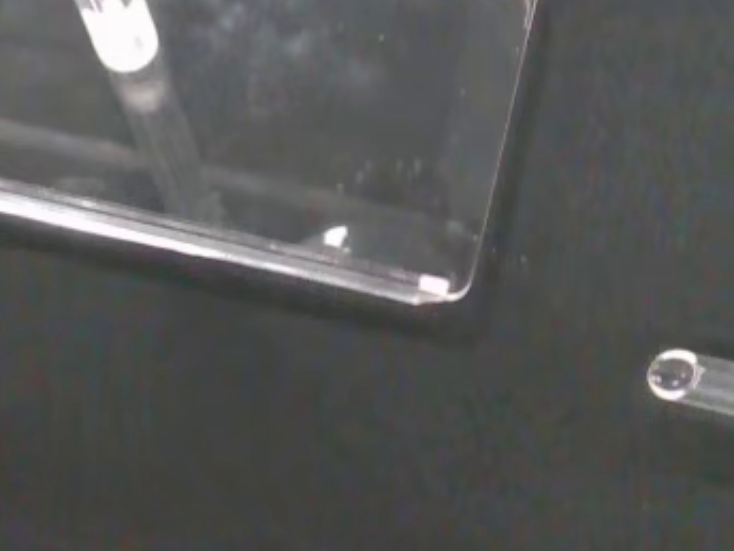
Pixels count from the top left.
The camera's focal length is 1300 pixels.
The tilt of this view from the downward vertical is 19°.
